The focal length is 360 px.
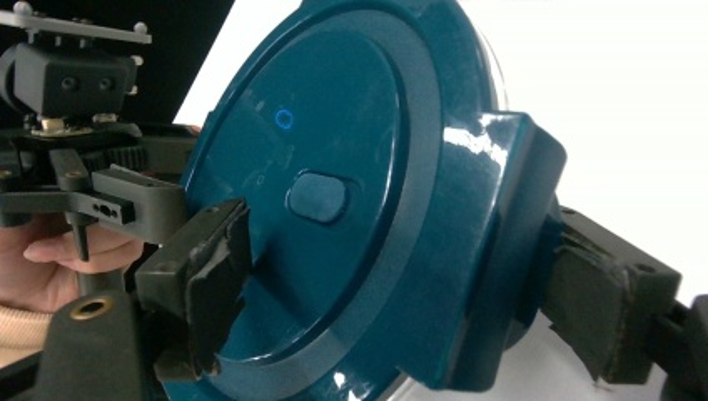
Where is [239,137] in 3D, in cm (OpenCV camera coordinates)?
(-4.1, -2.3, 13.1)

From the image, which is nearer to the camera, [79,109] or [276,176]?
[276,176]

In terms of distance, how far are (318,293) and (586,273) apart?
50 mm

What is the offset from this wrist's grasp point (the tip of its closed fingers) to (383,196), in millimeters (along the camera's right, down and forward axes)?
(-3, -7, -43)

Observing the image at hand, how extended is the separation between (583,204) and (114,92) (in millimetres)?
241

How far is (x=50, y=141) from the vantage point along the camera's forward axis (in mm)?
173

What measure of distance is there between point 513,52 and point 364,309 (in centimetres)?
13.1

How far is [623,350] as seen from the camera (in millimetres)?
59

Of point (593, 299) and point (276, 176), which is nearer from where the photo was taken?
point (593, 299)

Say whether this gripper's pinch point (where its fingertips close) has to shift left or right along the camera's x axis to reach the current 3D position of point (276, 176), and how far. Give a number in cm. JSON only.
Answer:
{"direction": "left", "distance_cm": 3.0}

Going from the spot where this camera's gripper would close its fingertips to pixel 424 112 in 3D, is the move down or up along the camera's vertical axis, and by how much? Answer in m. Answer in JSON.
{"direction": "up", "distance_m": 0.024}

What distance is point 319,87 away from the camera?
0.328 feet

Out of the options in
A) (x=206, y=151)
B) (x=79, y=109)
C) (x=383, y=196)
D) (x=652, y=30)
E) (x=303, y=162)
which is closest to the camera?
(x=383, y=196)

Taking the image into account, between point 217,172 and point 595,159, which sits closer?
point 595,159

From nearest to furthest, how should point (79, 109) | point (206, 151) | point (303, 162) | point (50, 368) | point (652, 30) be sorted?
point (50, 368)
point (303, 162)
point (652, 30)
point (206, 151)
point (79, 109)

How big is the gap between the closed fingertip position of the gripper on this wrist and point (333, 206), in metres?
0.038

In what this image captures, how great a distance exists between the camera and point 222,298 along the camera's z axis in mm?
73

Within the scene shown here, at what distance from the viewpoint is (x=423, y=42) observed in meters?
0.076

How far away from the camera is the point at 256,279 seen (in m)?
0.093

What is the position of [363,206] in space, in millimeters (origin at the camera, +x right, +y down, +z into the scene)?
(2, 1, 73)

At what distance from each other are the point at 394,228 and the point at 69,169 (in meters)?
0.151

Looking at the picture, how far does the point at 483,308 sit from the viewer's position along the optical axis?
0.057 m

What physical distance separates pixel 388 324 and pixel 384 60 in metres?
0.056

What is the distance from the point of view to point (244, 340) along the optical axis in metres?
0.090

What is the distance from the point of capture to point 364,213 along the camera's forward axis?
72 mm

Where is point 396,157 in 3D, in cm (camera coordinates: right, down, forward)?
(0.8, -0.8, 7.1)

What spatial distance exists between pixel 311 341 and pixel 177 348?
0.030 meters
